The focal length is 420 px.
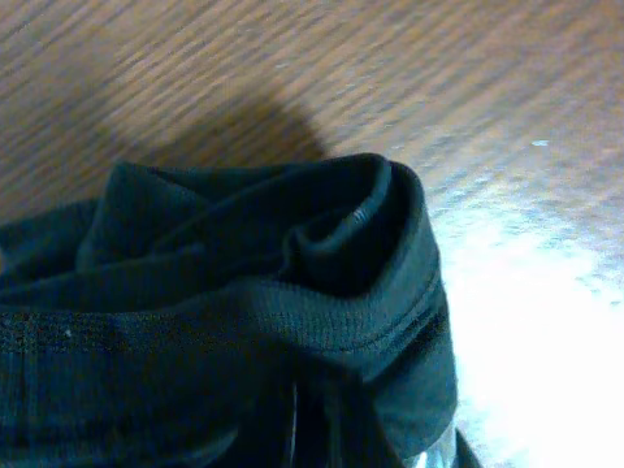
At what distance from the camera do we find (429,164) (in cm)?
10.6

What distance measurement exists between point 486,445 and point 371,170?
0.094 m

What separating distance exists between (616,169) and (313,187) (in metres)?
0.082

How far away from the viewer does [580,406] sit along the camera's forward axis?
0.419 feet

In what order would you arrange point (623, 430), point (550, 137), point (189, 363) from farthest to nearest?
point (623, 430) → point (550, 137) → point (189, 363)

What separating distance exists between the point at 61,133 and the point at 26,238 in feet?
0.086

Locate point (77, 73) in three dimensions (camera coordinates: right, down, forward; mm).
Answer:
(-52, -36, 91)

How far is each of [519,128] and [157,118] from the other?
0.288ft

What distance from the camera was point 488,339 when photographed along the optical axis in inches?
4.67

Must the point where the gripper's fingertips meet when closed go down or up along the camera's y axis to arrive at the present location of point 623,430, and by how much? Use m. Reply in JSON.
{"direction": "down", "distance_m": 0.026}

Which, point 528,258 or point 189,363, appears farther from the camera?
point 528,258

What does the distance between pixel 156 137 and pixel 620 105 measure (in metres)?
0.115

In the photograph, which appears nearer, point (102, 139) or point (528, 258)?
point (102, 139)

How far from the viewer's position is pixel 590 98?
0.353 ft

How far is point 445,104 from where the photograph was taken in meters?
0.103

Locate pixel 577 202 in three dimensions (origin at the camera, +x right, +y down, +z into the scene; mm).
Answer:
(70, -8, 113)

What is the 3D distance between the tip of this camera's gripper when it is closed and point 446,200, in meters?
0.059

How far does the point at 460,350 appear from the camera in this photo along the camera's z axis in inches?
4.65

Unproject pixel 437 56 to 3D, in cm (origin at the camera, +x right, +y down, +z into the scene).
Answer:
(3.0, -4.2, 10.0)

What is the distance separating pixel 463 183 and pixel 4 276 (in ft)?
0.374

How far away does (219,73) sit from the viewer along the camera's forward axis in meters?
0.095

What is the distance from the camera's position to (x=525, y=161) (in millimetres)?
109

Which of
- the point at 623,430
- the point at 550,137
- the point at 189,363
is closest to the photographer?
the point at 189,363

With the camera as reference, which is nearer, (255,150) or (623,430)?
(255,150)

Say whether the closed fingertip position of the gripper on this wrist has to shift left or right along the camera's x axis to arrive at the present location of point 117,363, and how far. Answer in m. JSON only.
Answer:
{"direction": "left", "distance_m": 0.037}

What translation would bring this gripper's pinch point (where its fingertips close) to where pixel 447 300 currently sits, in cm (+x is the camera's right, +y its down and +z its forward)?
(3.7, -1.8, 0.9)

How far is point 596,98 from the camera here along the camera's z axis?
10.8 centimetres
